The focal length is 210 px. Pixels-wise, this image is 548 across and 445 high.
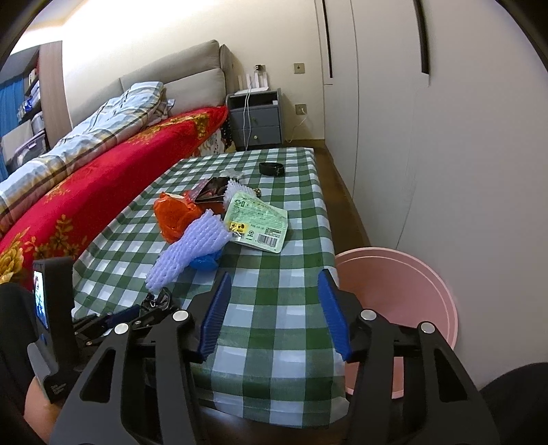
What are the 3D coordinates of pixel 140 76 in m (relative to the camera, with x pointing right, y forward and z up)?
(-1.002, 1.043, 1.117)

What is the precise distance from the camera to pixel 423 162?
0.31 meters

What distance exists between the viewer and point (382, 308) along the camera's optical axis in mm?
382

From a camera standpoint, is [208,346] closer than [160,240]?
Yes

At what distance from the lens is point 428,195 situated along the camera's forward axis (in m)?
0.30

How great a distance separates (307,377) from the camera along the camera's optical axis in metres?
0.16

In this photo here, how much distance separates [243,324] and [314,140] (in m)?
1.62

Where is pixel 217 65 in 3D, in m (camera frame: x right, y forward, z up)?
(-0.382, 1.090, 1.082)

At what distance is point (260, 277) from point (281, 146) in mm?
1214

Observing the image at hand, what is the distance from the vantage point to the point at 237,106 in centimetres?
122.0

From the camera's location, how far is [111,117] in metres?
0.84

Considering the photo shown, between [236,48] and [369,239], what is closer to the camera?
[369,239]

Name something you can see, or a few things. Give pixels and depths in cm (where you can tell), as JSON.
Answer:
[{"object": "green-white packet", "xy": [260, 223], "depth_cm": 32.2}, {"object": "black band", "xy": [271, 168]}, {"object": "pink basin", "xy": [394, 308], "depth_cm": 35.2}, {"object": "red blanket", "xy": [86, 205]}]

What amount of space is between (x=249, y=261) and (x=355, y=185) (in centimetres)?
68.0

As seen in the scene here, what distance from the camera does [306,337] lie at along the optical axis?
0.643 ft

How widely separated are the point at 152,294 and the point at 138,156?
479mm

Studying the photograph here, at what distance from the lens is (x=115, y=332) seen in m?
0.06

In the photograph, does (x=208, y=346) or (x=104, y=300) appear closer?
(x=208, y=346)
